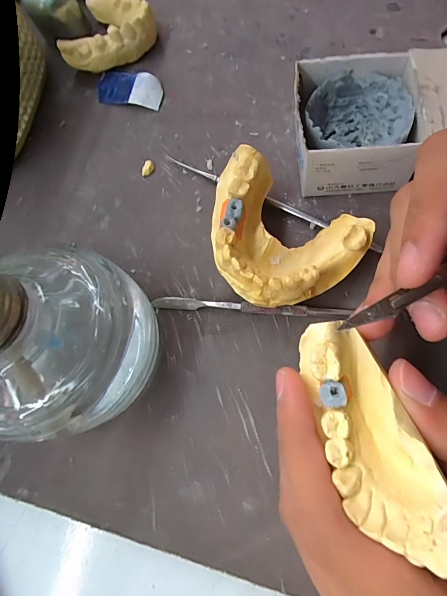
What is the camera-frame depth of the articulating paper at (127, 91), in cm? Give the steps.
Opposite edges: (97, 85), (164, 94)
Actual span parallel to the image plane ≈ 4.0 cm
Span in pixels = √((164 - 97)² + (94 - 85)²) = 68 px
Focal length ≈ 350 px
Distance from the camera = focal length · actual span / span in pixels = 350 · 4.0 / 68 = 20.6 cm
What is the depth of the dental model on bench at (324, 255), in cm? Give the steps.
Opposite edges: (218, 179), (358, 265)
Actual span parallel to the image plane ≈ 7.4 cm
Span in pixels = √((358 - 218)² + (265 - 179)²) = 164 px
Distance from the camera = focal length · actual span / span in pixels = 350 · 7.4 / 164 = 15.8 cm
